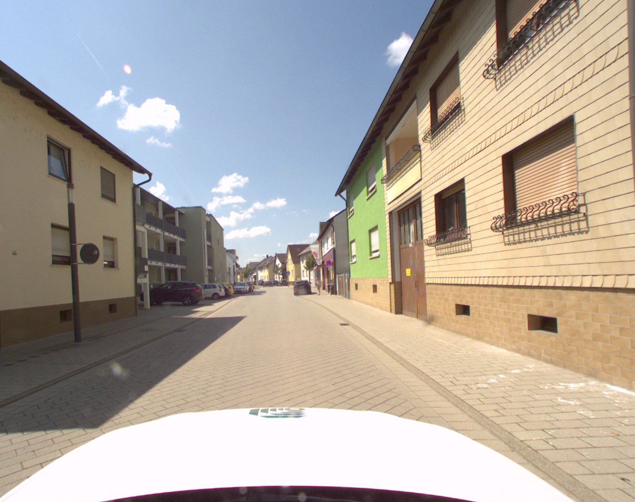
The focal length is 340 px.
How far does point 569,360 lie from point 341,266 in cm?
2444

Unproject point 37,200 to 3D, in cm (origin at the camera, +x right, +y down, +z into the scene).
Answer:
(-852, -153, 950)

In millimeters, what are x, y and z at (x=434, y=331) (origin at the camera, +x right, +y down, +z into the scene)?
(2945, 2080, 9161)

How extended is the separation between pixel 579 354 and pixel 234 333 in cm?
796

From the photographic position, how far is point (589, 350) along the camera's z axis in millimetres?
5092

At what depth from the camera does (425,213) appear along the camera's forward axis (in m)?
10.3

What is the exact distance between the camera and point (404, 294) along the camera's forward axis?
44.0 feet

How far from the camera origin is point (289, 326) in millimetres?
11414

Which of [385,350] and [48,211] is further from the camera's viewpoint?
[48,211]

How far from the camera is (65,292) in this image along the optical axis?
10476 mm

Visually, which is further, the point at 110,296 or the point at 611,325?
the point at 110,296

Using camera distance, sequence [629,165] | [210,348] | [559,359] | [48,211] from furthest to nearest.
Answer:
[48,211] → [210,348] → [559,359] → [629,165]

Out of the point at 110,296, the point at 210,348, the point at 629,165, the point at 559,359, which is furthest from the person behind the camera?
the point at 110,296

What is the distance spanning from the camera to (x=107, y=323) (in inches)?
505

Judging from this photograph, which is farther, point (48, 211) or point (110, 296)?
point (110, 296)

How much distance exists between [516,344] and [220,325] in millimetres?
9228

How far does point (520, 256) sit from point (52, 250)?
41.7 feet

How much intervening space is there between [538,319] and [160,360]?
7.07 meters

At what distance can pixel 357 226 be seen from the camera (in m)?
20.2

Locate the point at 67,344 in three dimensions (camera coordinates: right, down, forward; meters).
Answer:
(-6.88, 2.53, 8.39)

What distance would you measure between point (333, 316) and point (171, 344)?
7.22 metres

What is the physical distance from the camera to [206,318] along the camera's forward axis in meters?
15.0

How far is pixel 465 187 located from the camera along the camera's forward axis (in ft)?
26.6
